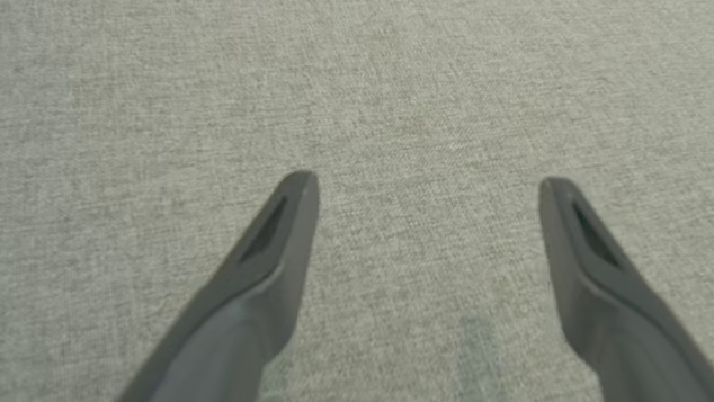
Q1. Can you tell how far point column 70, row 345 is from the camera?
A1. 11.3 cm.

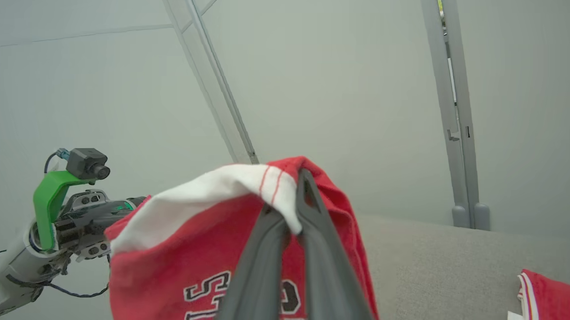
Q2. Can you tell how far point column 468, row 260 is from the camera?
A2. 38.7 cm.

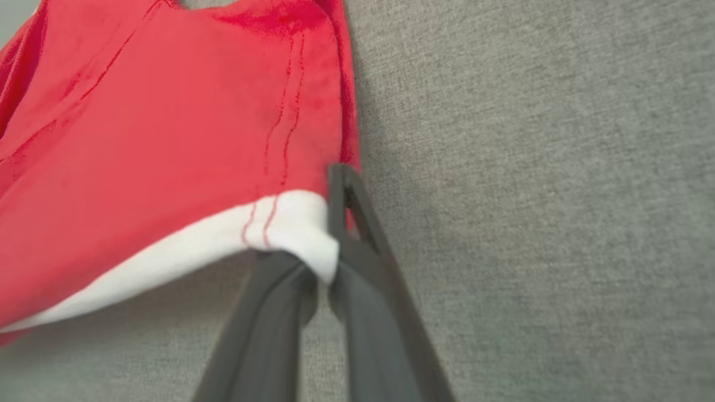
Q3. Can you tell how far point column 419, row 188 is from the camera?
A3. 14.8 cm.

